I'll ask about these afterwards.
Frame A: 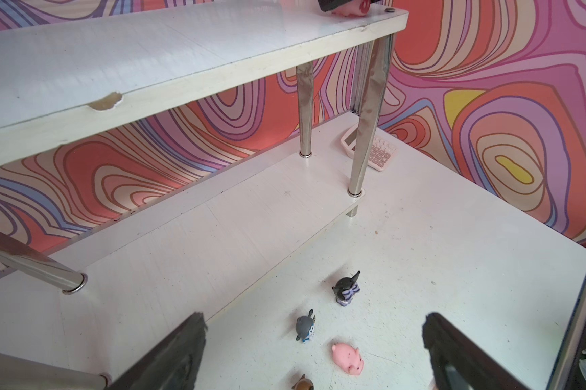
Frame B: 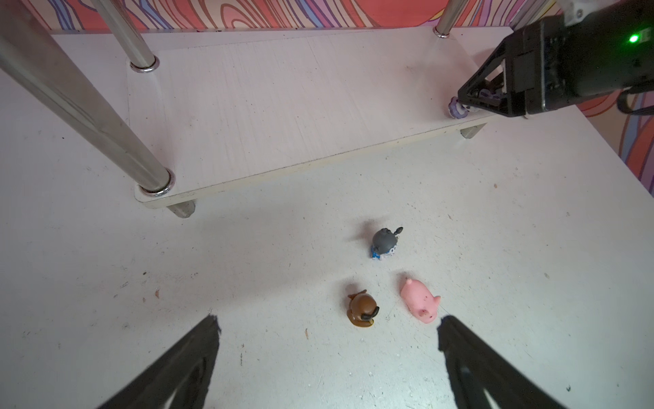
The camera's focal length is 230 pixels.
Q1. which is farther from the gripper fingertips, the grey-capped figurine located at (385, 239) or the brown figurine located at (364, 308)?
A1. grey-capped figurine

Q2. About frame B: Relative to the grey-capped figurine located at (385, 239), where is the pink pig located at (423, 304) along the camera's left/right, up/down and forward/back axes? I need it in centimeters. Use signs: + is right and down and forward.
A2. 4.2, 6.7, -0.6

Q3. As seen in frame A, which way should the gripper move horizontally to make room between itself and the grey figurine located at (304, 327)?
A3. right

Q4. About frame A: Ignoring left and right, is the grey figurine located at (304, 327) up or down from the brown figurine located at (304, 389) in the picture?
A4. up

